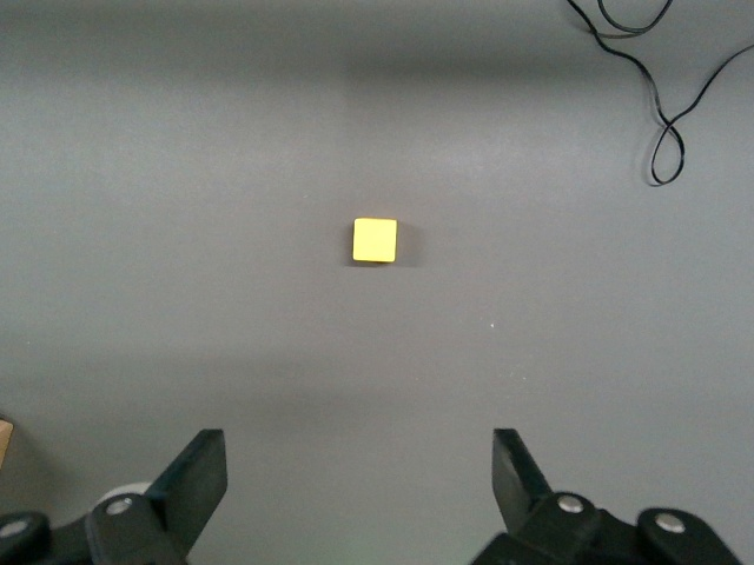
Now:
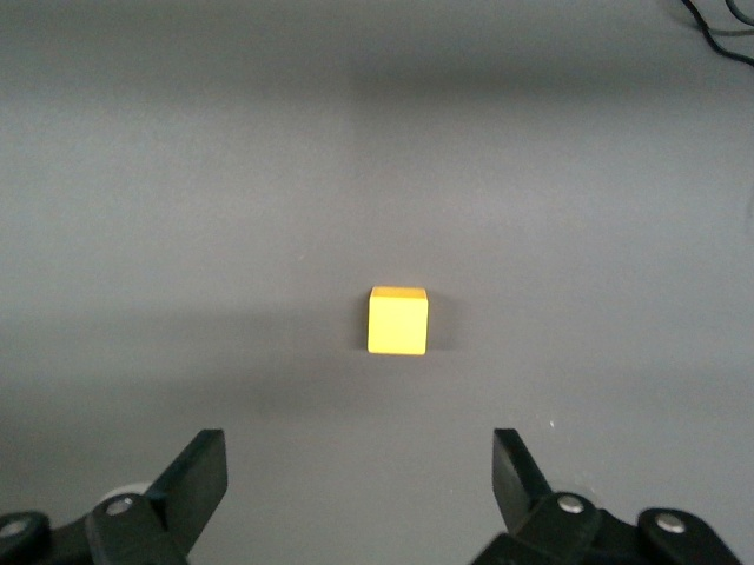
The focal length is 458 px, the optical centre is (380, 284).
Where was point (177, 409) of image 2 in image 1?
[209, 313]
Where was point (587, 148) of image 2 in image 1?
[514, 117]
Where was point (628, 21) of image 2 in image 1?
[541, 26]
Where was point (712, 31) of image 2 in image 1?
[600, 34]
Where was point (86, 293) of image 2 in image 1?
[144, 223]
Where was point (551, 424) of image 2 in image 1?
[492, 325]
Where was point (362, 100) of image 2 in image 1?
[351, 81]
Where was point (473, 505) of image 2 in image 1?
[433, 391]
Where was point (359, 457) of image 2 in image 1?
[347, 351]
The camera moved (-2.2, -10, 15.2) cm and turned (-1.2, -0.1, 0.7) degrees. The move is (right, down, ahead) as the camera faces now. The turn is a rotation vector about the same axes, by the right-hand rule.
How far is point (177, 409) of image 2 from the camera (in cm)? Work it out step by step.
In image 1: (209, 313)
Lens distortion: small
Without the rotation = (209, 313) rotated by (1.2, 0.1, -0.7) degrees = (210, 305)
Shift in y = 305 - 409 = -104 px
Pixels from centre = 305 - 284 = 21 px
Depth = (focal length * move down - pixels from centre * move ahead) / shift = (458 * (-10) - 21 * 15.2) / (-104) = (-4580 - 319.2) / (-104) = -4899.2 / (-104) = 47.1 cm
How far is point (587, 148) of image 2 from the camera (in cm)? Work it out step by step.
In image 1: (514, 117)
Lens distortion: small
Without the rotation = (514, 117) rotated by (1.2, 0.1, -0.7) degrees = (514, 104)
Shift in x = 514 - 587 = -73 px
Pixels from centre = 514 - 380 = 134 px
Depth = (focal length * move right - pixels from centre * move ahead) / shift = (458 * (-2.2) - 134 * 15.2) / (-73) = (-1007.6 - 2036.8) / (-73) = -3044.4 / (-73) = 41.7 cm
